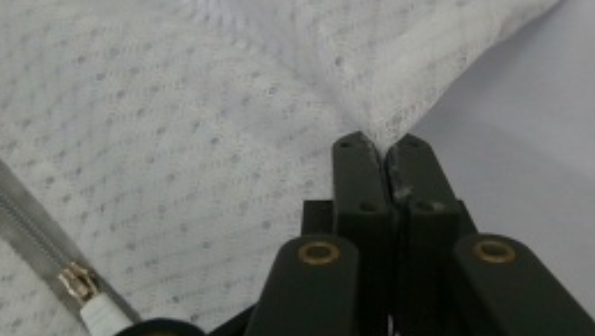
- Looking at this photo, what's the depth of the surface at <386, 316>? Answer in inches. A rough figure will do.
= 3
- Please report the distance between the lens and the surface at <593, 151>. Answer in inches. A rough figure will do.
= 5
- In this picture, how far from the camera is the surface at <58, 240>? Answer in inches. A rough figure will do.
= 6
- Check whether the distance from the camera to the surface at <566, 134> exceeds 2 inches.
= Yep
